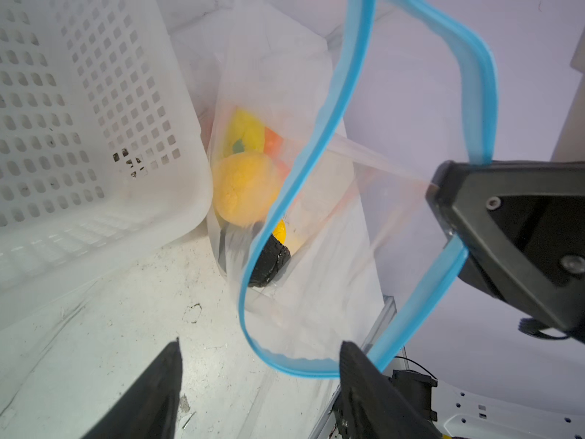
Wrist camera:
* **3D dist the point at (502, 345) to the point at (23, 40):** 1.006 metres
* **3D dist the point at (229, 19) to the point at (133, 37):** 0.268 metres
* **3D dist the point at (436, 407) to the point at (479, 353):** 0.379 metres
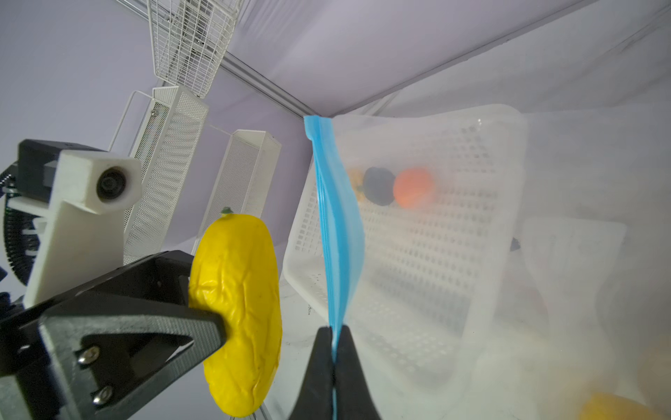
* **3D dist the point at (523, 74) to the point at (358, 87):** 0.341 metres
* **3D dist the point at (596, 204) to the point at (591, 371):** 0.140 metres
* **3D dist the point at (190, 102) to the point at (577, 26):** 0.586 metres
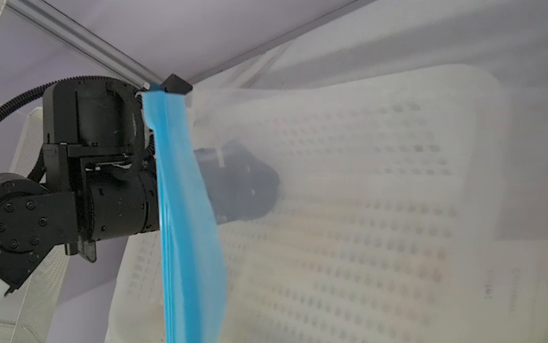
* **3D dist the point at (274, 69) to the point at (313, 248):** 0.250 metres
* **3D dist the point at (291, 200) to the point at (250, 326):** 0.138 metres
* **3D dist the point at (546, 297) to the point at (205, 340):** 0.272 metres
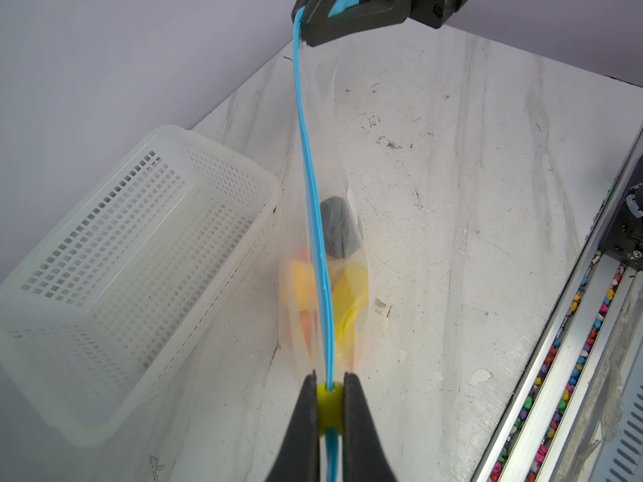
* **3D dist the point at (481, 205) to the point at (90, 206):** 0.602 metres
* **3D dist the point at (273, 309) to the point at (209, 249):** 0.151 metres
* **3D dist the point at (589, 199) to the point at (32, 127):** 0.872 metres
